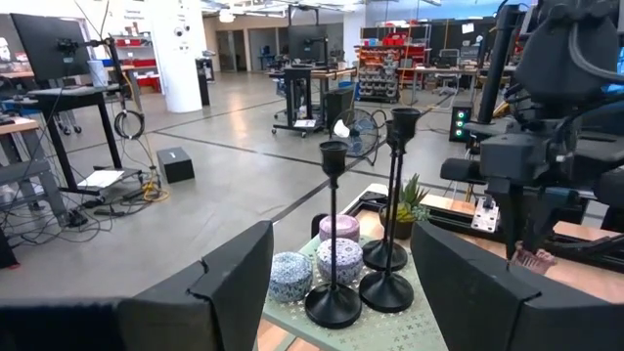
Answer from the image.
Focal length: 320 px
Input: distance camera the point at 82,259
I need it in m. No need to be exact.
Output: 2.0 m
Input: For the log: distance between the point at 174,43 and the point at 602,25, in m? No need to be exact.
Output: 4.8 m
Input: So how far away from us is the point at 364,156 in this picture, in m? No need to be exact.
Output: 3.1 m
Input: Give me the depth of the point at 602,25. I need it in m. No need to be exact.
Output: 0.2 m
